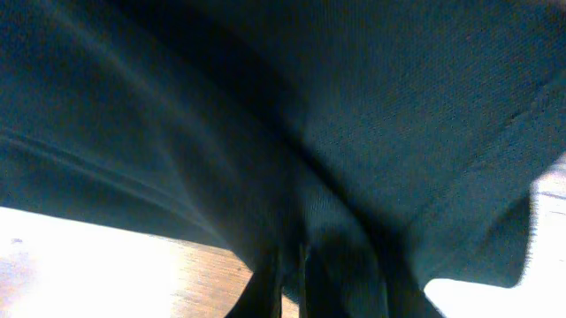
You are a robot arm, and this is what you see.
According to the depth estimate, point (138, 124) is 11.6 cm from the camera.
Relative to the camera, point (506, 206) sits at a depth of 10.0 cm.
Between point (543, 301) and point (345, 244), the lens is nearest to point (345, 244).
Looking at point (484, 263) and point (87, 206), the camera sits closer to point (484, 263).
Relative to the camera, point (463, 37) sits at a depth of 8.1 cm.
